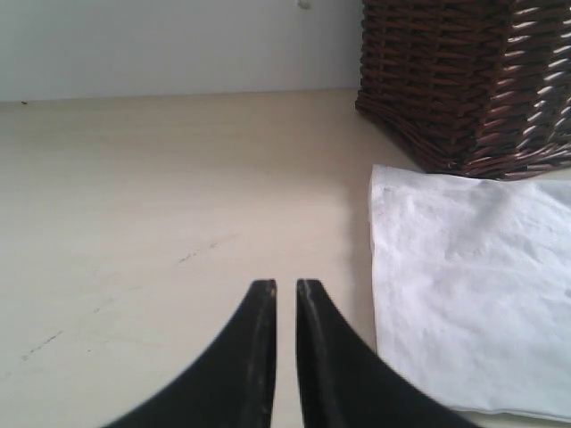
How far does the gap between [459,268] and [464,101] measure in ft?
0.529

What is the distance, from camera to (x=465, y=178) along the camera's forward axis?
0.452 meters

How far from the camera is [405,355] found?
0.973 feet

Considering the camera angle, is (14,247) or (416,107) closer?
(14,247)

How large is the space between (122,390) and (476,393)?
219mm

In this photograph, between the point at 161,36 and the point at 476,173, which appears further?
the point at 161,36

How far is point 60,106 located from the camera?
0.622m

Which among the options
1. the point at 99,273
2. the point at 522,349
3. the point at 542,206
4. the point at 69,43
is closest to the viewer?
the point at 522,349

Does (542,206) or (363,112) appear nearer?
(542,206)

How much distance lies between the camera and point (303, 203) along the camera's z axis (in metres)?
0.439

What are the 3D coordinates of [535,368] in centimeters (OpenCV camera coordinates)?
(16.2, 11.2, 28.5)

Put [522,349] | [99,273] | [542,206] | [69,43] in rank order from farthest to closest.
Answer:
[69,43] → [542,206] → [99,273] → [522,349]

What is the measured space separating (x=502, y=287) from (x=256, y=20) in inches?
18.24

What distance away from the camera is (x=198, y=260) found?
0.371 meters

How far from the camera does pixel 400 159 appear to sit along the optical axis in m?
0.513

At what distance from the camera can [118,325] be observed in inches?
12.46

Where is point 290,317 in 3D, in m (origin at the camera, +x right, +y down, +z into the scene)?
(0.005, 0.091, 0.323)

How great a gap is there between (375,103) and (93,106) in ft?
1.279

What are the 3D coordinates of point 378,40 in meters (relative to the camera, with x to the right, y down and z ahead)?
(0.111, -0.179, 0.515)

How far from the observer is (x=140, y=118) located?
59.5cm

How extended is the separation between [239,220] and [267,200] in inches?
1.68

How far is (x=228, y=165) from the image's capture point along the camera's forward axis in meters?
0.498

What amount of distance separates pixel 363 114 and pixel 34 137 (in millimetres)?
425
